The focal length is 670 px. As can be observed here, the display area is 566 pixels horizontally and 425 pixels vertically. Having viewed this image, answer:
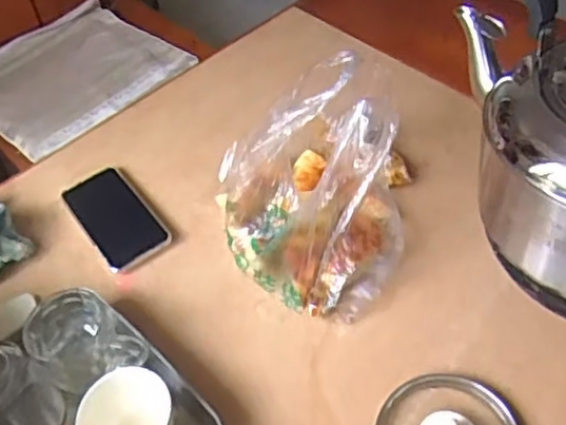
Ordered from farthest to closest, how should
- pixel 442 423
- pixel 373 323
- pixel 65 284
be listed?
pixel 65 284 → pixel 373 323 → pixel 442 423

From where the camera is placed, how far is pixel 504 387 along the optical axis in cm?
70.0

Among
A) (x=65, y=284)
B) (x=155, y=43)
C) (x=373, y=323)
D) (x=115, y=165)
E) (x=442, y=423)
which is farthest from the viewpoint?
(x=155, y=43)

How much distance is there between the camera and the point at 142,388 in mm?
663

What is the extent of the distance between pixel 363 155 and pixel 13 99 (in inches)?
38.31

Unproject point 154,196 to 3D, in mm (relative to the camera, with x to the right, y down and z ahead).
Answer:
(-169, -24, 895)

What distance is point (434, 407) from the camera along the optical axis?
0.681m

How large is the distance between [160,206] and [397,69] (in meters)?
0.421

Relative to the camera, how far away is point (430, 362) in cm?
72.4

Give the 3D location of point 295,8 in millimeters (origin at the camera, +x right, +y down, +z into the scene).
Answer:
(22, -357, 1133)

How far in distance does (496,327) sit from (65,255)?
0.513 meters

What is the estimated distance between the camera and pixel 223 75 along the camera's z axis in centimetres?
106.1

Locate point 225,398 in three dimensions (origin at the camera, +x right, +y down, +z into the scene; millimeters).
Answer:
(-58, 185, 714)

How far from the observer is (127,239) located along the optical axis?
2.749ft

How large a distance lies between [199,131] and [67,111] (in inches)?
23.85

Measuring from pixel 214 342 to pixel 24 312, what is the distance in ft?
0.718

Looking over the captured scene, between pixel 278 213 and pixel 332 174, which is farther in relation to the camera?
pixel 278 213

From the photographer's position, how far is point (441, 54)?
1.060 meters

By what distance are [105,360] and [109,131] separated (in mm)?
384

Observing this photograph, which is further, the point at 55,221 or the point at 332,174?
the point at 55,221

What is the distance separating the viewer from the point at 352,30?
1078mm

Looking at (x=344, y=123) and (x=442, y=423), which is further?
(x=344, y=123)

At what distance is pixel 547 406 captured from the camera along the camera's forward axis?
693mm
